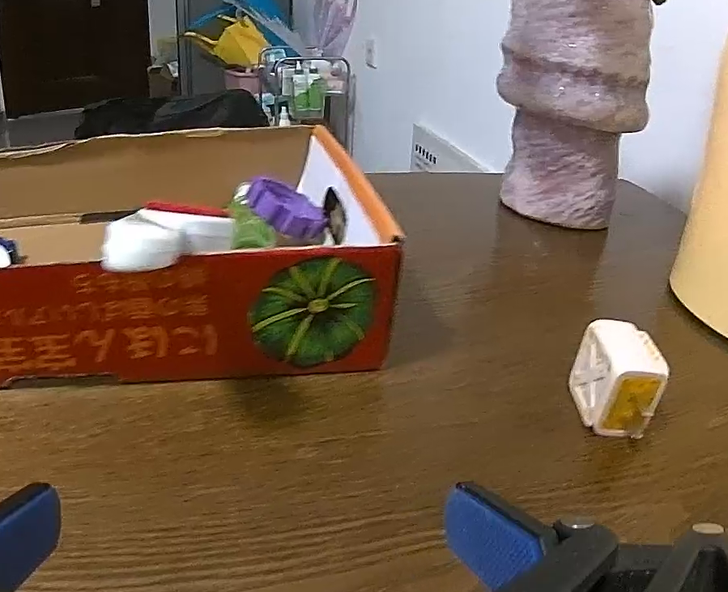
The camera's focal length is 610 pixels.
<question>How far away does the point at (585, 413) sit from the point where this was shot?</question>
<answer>That's 29.1 centimeters.</answer>
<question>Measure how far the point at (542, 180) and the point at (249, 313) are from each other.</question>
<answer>About 33.7 centimeters.</answer>
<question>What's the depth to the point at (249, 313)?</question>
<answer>The depth is 27.6 centimeters.</answer>
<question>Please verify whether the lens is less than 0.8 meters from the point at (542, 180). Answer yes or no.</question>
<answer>yes</answer>
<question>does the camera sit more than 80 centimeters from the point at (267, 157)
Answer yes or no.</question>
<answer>no</answer>
